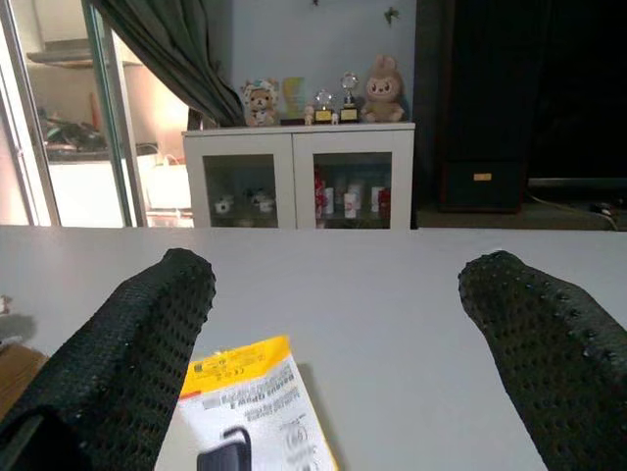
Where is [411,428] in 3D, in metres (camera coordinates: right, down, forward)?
(0.061, 0.122, 0.240)

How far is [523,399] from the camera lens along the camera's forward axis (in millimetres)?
80

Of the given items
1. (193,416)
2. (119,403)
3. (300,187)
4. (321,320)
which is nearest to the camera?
(119,403)

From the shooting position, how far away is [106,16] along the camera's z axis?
135.2cm

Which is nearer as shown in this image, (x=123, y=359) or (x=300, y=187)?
(x=123, y=359)

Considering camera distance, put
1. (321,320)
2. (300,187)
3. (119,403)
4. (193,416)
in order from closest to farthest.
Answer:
(119,403) < (193,416) < (321,320) < (300,187)

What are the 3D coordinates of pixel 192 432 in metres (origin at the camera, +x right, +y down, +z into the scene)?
(-0.068, 0.113, 0.219)

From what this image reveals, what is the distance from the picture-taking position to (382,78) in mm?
1314

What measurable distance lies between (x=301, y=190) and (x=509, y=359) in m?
1.131

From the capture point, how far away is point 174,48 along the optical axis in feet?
4.495

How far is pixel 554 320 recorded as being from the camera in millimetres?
71

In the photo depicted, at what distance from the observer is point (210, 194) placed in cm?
125.7

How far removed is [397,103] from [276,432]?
1.279 m

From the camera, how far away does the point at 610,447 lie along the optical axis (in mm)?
59

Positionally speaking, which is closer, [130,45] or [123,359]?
[123,359]

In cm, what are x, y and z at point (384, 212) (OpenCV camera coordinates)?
(21.7, -5.5, 120.2)

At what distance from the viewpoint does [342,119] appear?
134.7 centimetres

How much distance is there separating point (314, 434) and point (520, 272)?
6.87 inches

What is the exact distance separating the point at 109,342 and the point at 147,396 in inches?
0.50

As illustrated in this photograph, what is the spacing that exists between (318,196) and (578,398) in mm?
1157

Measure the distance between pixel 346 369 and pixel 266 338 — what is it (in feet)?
0.267

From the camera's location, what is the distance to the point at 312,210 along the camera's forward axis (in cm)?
121.5

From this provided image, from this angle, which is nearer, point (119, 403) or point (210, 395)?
point (119, 403)
